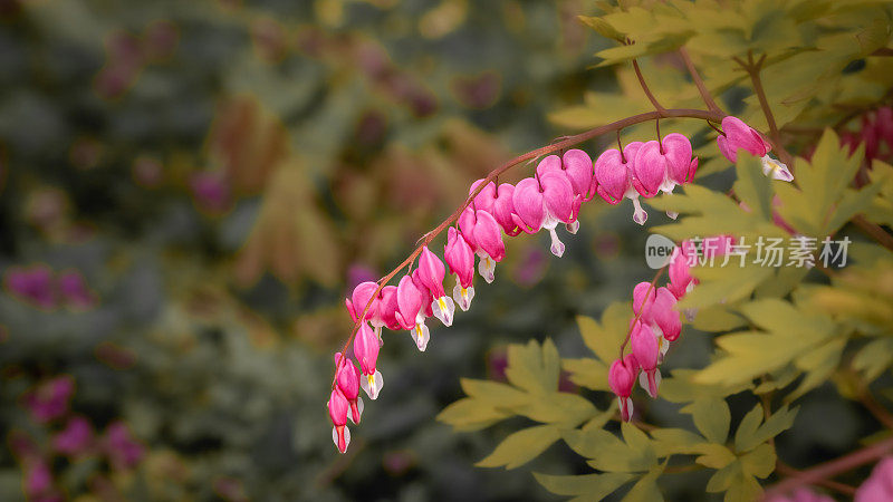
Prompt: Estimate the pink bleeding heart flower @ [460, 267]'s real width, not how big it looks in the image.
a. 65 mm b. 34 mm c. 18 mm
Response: c

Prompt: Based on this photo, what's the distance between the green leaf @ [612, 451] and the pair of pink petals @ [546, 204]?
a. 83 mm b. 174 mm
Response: a

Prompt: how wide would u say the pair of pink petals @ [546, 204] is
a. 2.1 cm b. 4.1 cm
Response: a

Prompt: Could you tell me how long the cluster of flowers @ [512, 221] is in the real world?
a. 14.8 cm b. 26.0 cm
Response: a

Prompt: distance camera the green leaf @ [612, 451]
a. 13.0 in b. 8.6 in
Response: a

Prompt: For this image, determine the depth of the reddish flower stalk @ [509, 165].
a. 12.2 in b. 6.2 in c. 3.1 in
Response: a

